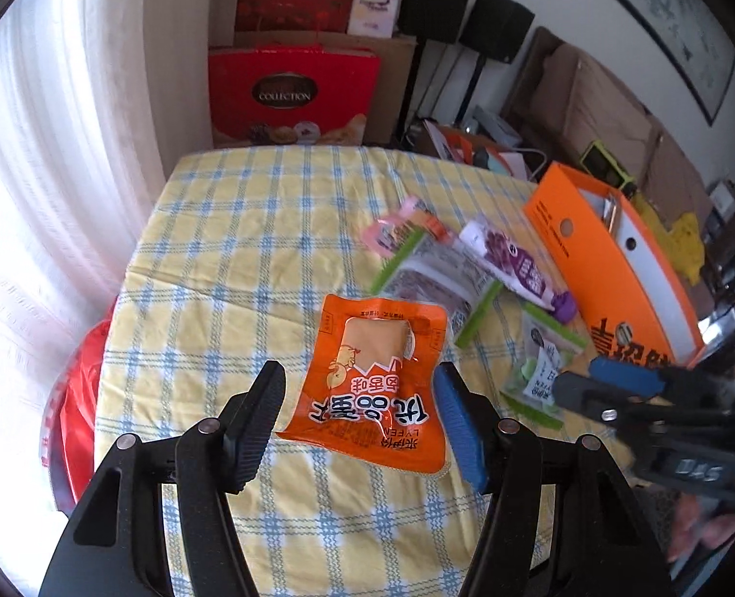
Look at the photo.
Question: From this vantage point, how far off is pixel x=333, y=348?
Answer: 12.3 cm

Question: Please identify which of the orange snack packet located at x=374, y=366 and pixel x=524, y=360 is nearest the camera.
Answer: the orange snack packet located at x=374, y=366

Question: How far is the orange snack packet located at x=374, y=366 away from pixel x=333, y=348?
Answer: 2.0 cm

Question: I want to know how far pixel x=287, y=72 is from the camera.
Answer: 38.6 cm

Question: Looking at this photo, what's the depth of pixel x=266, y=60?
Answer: 35.7 cm

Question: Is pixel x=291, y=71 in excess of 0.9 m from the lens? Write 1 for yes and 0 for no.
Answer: 0

